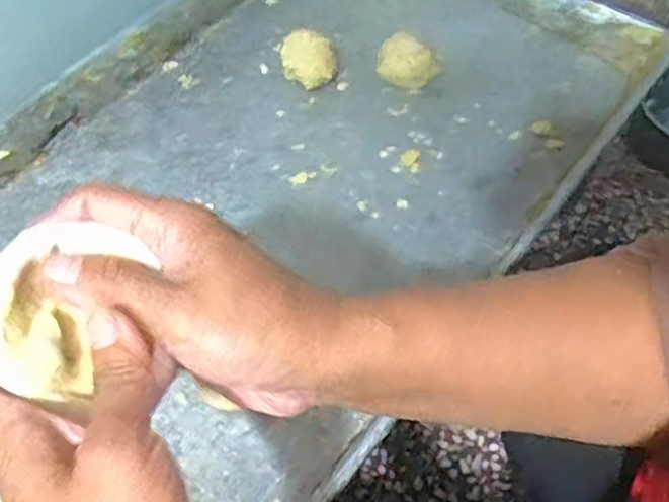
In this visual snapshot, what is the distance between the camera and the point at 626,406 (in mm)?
291

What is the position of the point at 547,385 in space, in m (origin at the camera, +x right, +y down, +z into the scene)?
(0.087, 0.055, 0.287)

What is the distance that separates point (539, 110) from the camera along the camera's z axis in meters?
0.612

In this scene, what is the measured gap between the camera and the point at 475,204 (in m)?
0.568

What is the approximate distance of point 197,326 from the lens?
0.841 ft

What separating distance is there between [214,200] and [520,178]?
0.256 meters

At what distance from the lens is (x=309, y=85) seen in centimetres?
63.4

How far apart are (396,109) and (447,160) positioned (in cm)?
7.0

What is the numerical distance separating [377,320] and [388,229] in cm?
28.7

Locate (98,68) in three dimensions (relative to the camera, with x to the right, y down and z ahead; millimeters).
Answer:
(-205, -159, 610)

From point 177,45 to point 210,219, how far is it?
0.434 metres

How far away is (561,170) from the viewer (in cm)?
59.0

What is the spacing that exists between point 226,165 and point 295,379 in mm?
367

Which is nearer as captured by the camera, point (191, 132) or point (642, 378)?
point (642, 378)

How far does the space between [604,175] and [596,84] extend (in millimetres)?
334

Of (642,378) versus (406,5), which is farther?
(406,5)

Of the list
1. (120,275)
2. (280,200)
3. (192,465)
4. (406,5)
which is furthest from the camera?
(406,5)

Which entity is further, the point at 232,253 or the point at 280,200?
the point at 280,200

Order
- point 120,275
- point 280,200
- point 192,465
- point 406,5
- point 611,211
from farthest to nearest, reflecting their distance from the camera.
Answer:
1. point 611,211
2. point 406,5
3. point 280,200
4. point 192,465
5. point 120,275

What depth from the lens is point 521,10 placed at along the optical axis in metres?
0.660

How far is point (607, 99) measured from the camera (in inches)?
24.37

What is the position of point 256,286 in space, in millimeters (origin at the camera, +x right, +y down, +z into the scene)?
(-30, 14, 266)

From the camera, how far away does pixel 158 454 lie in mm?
225
